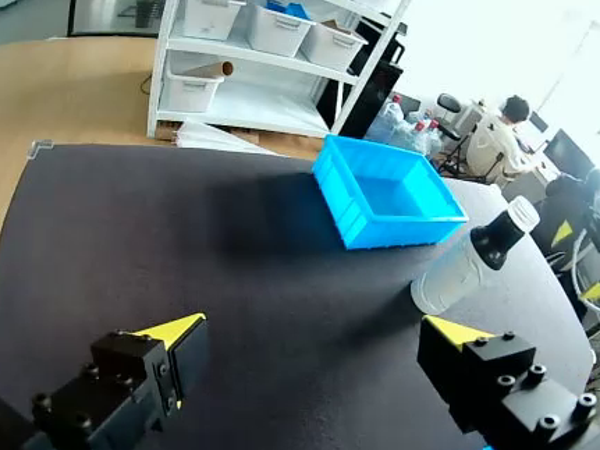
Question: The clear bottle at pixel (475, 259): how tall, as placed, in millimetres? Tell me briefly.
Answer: I'd say 190 millimeters.

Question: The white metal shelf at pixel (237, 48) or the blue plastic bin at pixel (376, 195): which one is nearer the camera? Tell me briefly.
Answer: Pretty sure it's the blue plastic bin.

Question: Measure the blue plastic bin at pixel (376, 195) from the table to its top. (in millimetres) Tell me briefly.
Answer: It's 70 millimeters tall.

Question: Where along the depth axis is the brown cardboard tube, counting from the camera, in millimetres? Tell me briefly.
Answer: Maybe 1309 millimeters.

